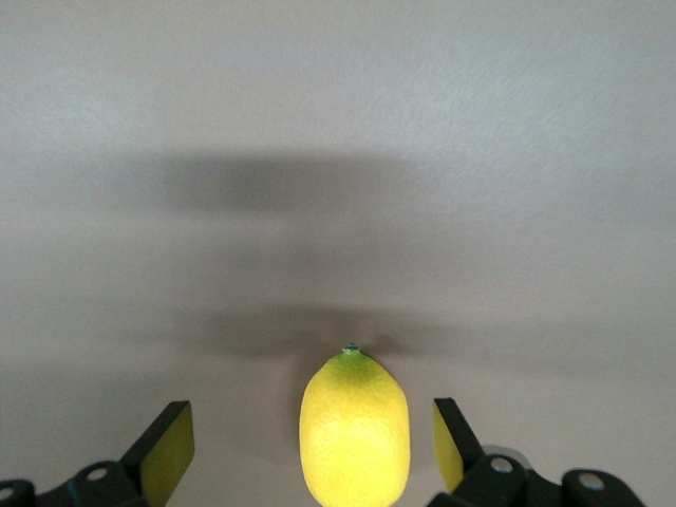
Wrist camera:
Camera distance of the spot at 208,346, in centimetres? approx. 25 cm
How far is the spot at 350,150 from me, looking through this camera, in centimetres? approx. 21 cm
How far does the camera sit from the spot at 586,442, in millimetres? approx. 238 mm
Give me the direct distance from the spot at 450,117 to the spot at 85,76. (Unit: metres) approx. 0.19 m
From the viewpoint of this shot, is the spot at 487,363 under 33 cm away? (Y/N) Y
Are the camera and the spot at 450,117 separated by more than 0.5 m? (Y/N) N
